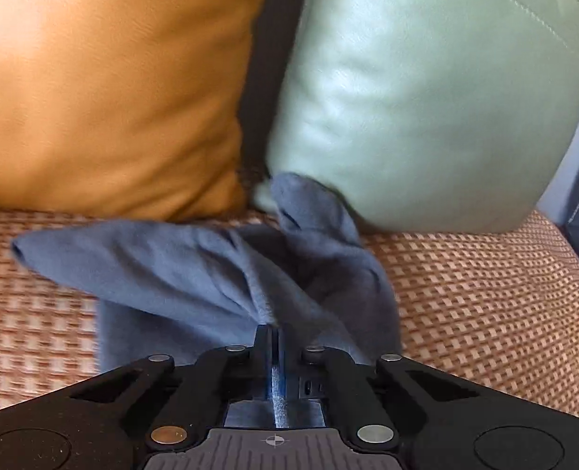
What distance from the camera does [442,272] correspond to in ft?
1.08

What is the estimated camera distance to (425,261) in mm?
331

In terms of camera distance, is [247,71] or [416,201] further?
[416,201]

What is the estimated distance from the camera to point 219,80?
0.20 meters

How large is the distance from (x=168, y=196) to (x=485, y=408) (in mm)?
219

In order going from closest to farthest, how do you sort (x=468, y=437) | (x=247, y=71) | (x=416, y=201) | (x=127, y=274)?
(x=468, y=437)
(x=127, y=274)
(x=247, y=71)
(x=416, y=201)

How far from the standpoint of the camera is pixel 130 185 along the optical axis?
210 mm

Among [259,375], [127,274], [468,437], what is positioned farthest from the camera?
[127,274]

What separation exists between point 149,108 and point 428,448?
0.20 m

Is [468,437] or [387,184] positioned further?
[387,184]

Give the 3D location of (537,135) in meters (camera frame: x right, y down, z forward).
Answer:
(0.271, -0.109, 0.300)

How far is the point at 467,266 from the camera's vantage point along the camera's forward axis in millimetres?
348

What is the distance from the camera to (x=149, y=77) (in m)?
0.17

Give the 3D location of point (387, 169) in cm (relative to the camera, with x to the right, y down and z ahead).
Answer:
(8.0, -5.3, 27.6)

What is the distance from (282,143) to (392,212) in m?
0.12

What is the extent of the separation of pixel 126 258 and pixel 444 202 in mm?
284

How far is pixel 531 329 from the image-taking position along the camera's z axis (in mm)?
317

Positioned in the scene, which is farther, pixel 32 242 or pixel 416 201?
pixel 416 201

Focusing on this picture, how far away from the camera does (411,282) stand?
1.013 feet

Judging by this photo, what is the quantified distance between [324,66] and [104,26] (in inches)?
6.17

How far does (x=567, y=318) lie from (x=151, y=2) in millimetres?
552

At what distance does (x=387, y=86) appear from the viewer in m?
0.23

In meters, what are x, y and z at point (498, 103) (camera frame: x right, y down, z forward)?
(0.189, -0.119, 0.259)
